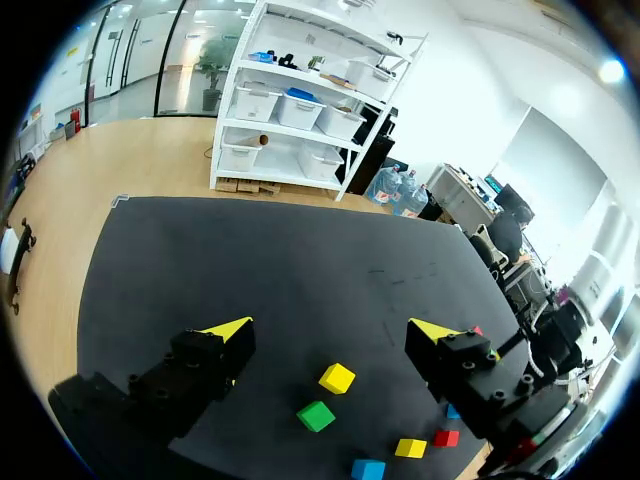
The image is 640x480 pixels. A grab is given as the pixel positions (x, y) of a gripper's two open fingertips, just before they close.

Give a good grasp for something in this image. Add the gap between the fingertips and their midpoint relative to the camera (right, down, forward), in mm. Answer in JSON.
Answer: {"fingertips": [[317, 369], [349, 389]], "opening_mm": 53, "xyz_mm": [5, 178, 235]}

